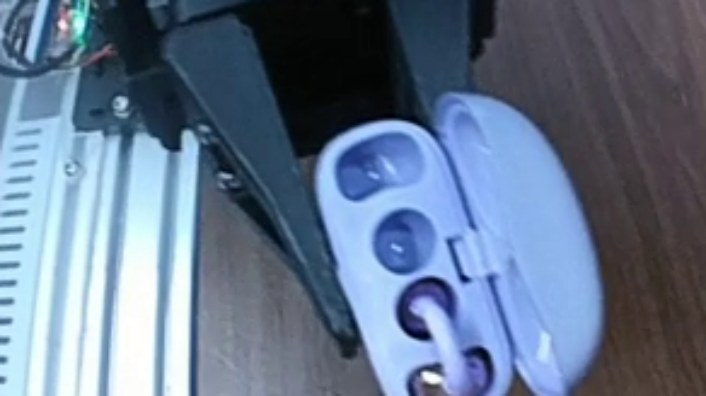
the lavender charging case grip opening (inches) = 2
